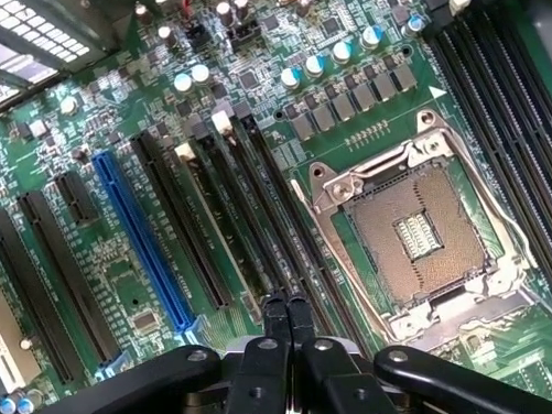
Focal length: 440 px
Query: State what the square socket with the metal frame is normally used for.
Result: Holding a computer's processor
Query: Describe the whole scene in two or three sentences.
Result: A green computer motherboard fills most of the view, with a square metal-framed socket on the right and rows of long slots, mostly black with one blue, across the middle and left. Small capacitors and chips are scattered along the top. Black gripper fingers reach in from the bottom edge.
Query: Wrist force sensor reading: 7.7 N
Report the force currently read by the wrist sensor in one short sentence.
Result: The wrist force sensor reads 7.7 N.
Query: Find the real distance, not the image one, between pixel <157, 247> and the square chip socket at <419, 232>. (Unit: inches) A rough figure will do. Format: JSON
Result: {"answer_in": 5}
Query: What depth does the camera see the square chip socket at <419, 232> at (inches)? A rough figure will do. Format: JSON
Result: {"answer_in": 8}
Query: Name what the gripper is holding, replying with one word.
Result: Nothing
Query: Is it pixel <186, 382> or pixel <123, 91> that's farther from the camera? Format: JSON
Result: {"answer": "pixel <123, 91>"}
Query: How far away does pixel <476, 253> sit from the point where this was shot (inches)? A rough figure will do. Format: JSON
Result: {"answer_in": 8}
